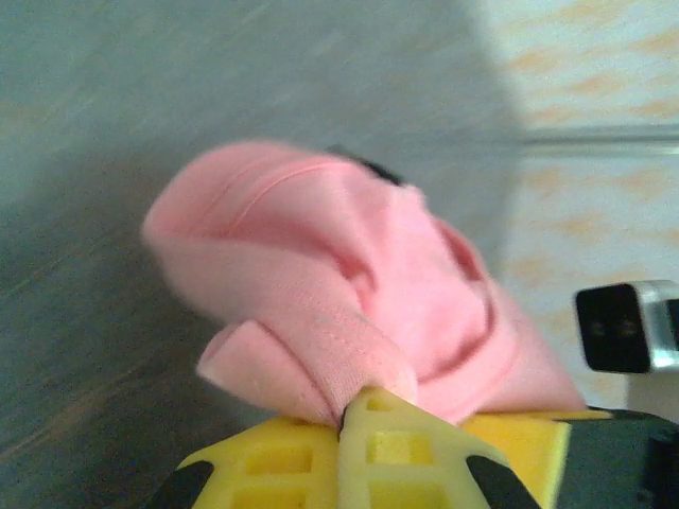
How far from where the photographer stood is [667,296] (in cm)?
18.1

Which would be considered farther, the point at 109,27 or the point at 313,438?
the point at 109,27

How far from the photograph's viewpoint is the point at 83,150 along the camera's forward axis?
13.8cm

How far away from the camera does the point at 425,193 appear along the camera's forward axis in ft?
1.186

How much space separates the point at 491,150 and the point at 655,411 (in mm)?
374

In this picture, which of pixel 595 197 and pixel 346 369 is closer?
pixel 346 369

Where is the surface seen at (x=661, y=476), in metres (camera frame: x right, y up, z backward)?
(0.123, -0.083, -0.155)

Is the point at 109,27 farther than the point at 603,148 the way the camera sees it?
No

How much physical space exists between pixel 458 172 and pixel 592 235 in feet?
1.032

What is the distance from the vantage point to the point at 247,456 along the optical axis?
0.216 feet

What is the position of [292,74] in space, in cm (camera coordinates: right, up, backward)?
(-2.1, 9.2, -21.1)

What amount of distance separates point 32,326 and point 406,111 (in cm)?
27.1

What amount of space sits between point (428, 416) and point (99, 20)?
15.5cm

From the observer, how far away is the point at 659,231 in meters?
0.558

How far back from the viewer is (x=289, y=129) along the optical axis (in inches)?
8.49

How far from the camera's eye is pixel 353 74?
25.4cm

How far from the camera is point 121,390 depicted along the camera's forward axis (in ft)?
0.529
